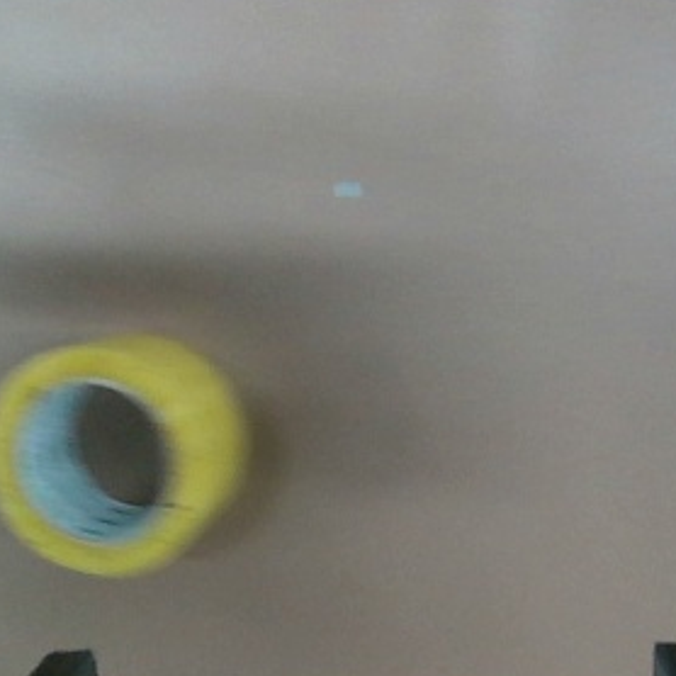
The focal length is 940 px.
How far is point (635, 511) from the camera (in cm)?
45.0
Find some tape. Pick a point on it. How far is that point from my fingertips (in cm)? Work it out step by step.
Where the fingertips would meet: at (381, 660), depth ≈ 16.4 cm
Tape: at (66, 519), depth ≈ 46.2 cm
Forward = object depth - fingertip depth = 46.2 - 16.4 = 29.8 cm
Right of the fingertips ≈ -17.5 cm
Down from the fingertips ≈ 4.0 cm
Distance = √(forward² + right² + down²) = √(29.8² + (-17.5)² + 4.0²) = 34.8 cm
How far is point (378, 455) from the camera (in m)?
0.466
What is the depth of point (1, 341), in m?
0.489
